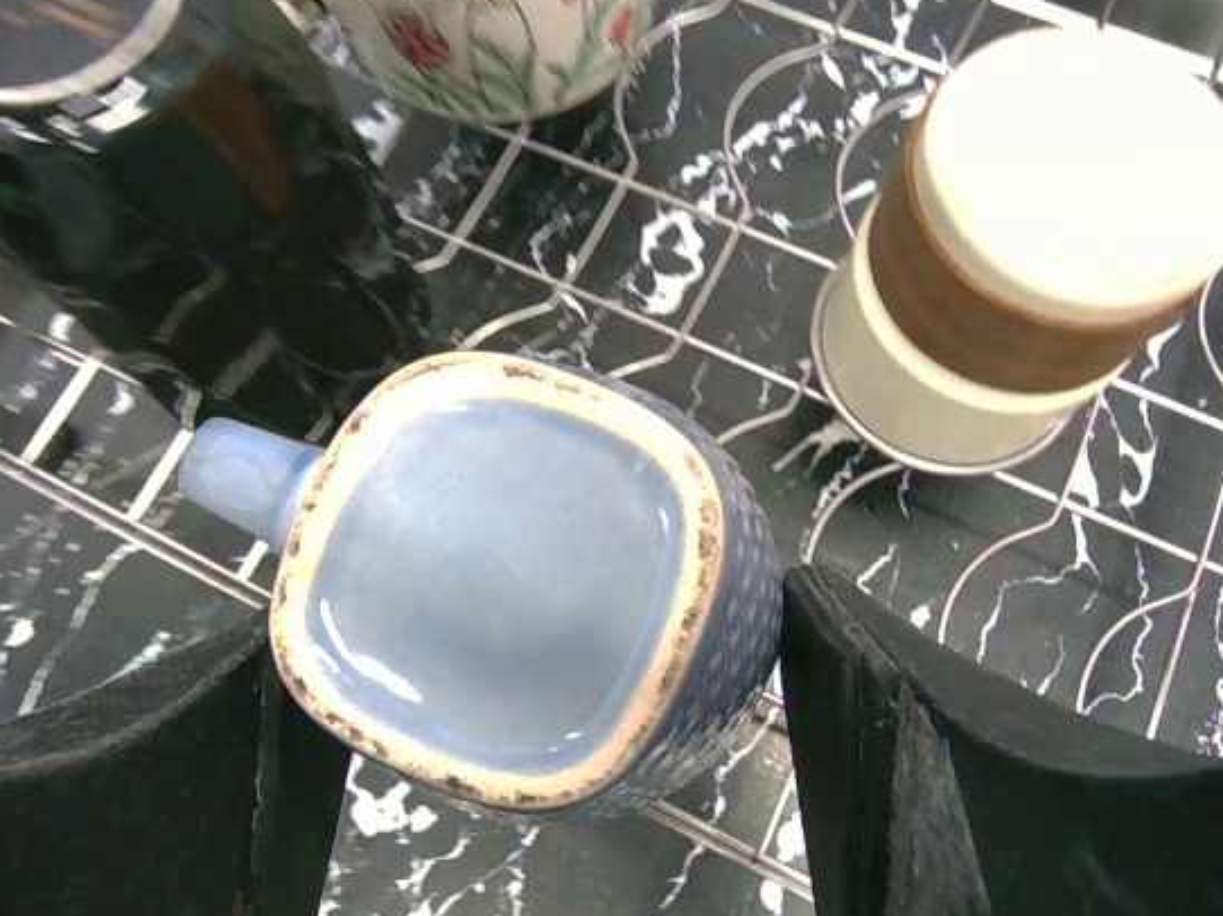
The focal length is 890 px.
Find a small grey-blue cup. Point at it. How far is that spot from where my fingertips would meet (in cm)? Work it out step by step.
Where the fingertips would meet: pixel (582, 580), depth ~ 14.9 cm
Small grey-blue cup: pixel (526, 612), depth ~ 9.5 cm
Ahead = object depth - fingertip depth = 9.5 - 14.9 = -5.4 cm
Right of the fingertips ~ -0.3 cm
Down from the fingertips ~ -0.3 cm
Distance = sqrt(ahead**2 + right**2 + down**2) = sqrt((-5.4)**2 + (-0.3)**2 + (-0.3)**2) = 5.4 cm
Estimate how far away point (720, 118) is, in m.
0.335
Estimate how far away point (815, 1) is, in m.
0.351
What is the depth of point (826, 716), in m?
0.124
